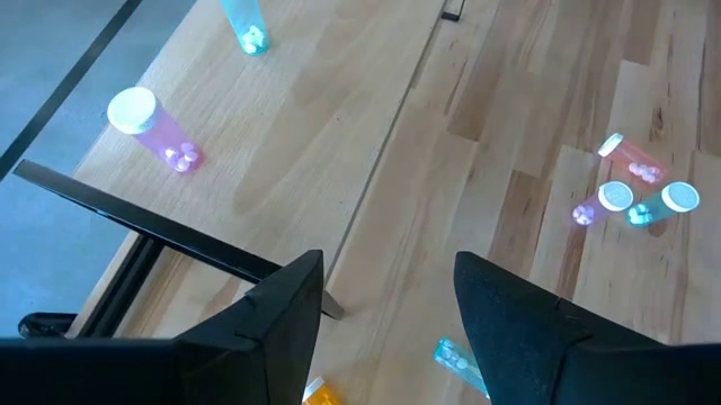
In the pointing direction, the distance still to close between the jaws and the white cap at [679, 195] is 20 centimetres.
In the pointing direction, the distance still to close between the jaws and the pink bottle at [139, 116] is 10 centimetres.
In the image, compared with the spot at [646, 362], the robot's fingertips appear higher.
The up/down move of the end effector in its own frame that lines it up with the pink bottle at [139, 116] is 3 centimetres up.
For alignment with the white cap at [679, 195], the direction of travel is right.
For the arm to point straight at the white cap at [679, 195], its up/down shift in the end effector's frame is 4 centimetres down.
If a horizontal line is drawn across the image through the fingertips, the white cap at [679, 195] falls above it.
